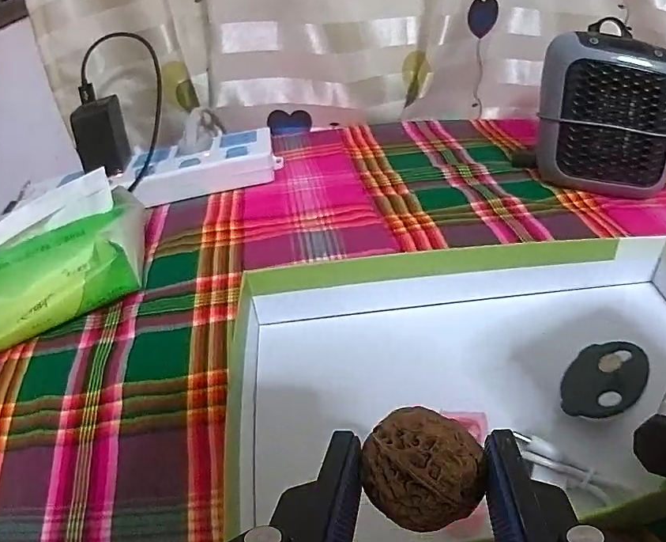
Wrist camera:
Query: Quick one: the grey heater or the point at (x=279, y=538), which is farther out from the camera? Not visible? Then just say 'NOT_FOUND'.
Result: The grey heater is the more distant one.
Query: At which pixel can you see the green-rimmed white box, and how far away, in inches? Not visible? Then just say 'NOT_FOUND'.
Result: (x=421, y=278), 9.7 inches
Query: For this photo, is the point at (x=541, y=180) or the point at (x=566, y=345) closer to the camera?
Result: The point at (x=566, y=345), by the look of it.
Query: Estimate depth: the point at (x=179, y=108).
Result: 17.9 inches, roughly.
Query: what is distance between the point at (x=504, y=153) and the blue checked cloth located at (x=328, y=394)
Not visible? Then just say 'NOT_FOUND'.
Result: NOT_FOUND
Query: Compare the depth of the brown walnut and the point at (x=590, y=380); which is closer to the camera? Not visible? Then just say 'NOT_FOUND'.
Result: The brown walnut is closer to the camera.
